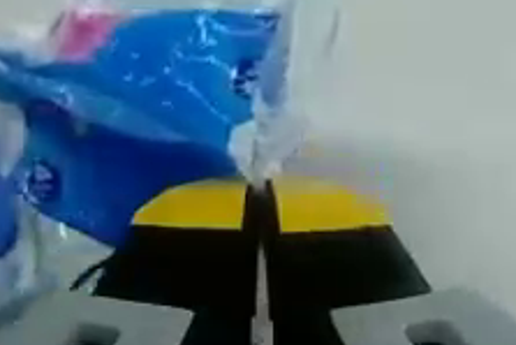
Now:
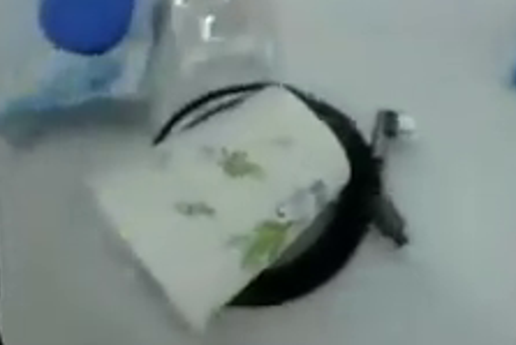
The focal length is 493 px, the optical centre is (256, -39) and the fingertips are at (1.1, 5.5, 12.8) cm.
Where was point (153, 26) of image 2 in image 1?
[30, 220]
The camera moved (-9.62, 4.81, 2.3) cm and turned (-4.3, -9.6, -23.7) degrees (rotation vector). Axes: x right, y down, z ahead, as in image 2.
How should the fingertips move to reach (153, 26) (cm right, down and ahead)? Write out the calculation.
Same point in image 1: (30, 220)
Lens distortion: too large to triangulate
Estimated depth ≈ 28.4 cm
Right of the camera ≈ -6.1 cm
Down from the camera ≈ 3.8 cm
Offset = (right, down, depth) - fingertips = (-6.1, 3.8, 28.4) - (1.1, 5.5, 12.8) = (-7.2, -1.7, 15.6) cm
If I closed now, would that point be between the fingertips? no
